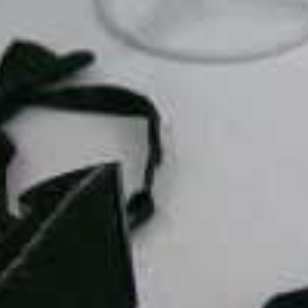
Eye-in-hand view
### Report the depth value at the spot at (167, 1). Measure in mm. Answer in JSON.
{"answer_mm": 382}

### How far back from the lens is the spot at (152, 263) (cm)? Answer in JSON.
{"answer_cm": 26.1}

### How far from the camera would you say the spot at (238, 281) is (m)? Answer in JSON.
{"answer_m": 0.248}

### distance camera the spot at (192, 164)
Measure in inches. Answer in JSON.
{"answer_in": 11.8}

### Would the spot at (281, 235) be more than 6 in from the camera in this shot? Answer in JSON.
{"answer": true}

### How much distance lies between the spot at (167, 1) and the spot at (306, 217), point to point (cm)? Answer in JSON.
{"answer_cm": 16.7}

